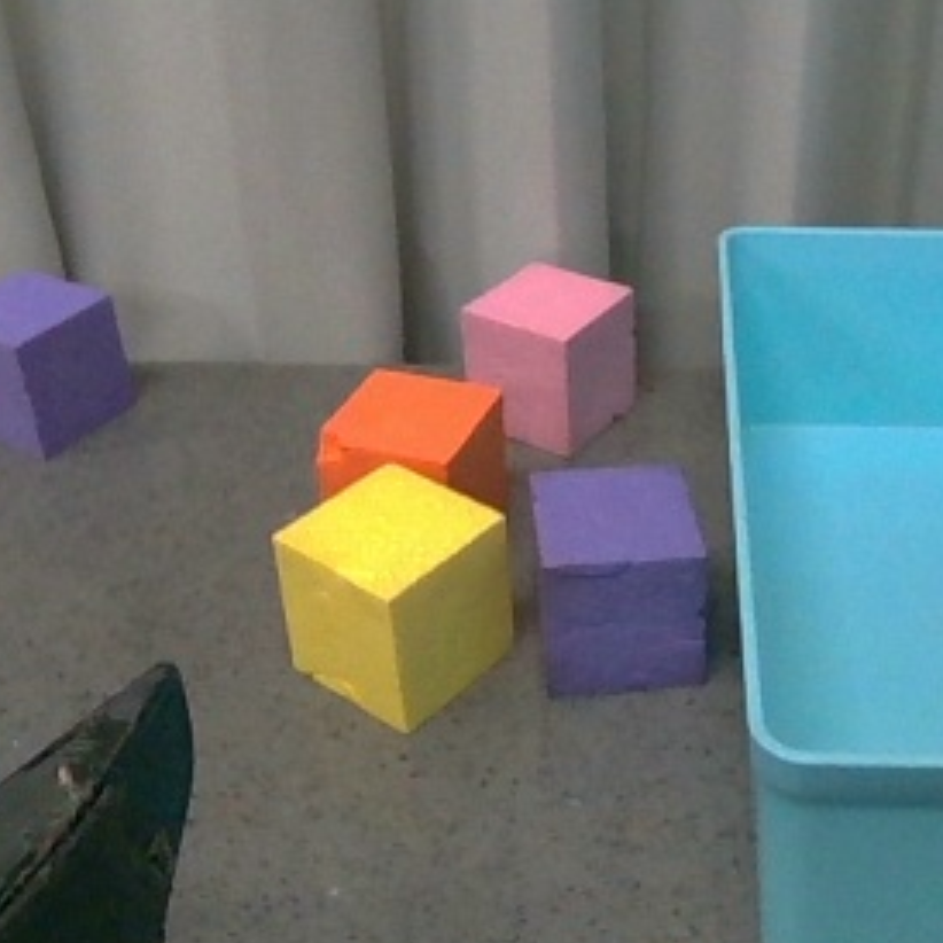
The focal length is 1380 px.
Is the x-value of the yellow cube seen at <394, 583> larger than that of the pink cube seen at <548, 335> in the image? no
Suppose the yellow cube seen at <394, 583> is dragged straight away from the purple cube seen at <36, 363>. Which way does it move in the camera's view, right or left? right
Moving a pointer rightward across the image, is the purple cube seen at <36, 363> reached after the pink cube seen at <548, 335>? no
